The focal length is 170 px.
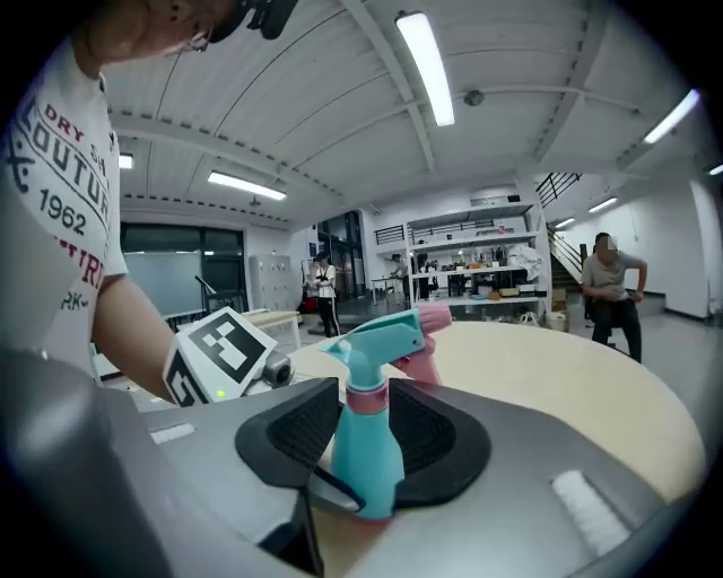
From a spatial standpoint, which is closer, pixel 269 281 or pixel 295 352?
pixel 295 352

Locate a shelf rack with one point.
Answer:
(469, 265)

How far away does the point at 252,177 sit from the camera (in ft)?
6.675

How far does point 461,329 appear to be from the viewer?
2.089 feet

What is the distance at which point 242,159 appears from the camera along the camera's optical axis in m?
1.465

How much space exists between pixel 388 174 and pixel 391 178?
160mm

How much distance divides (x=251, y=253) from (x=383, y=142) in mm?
3293

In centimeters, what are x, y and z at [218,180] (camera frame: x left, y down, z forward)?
(172.5, -131.9, 145.1)

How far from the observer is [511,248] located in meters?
1.792

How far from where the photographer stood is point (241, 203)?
2654 millimetres

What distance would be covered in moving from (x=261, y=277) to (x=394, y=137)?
10.663 ft

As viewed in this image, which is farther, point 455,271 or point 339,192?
point 339,192

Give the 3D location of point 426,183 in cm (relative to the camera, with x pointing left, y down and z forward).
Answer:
(-109.0, -181.8, 251.5)

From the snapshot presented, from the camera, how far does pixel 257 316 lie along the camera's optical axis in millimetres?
1480

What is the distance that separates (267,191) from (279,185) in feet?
1.747

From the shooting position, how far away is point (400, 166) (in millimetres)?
2372

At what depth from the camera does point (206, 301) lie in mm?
2647

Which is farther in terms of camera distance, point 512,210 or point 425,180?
point 425,180
